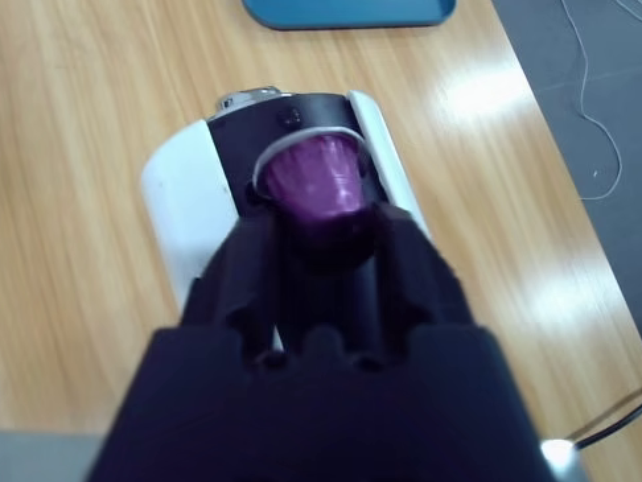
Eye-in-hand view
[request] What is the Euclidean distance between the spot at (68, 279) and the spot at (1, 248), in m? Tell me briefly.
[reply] I'd say 0.051 m.
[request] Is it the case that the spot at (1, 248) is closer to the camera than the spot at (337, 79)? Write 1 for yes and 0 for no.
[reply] 1
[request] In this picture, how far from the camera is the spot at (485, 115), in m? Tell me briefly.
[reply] 0.427 m or so.
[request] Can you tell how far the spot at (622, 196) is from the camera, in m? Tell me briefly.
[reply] Approximately 1.497 m.
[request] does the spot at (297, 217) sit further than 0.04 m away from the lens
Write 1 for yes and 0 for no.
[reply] 1
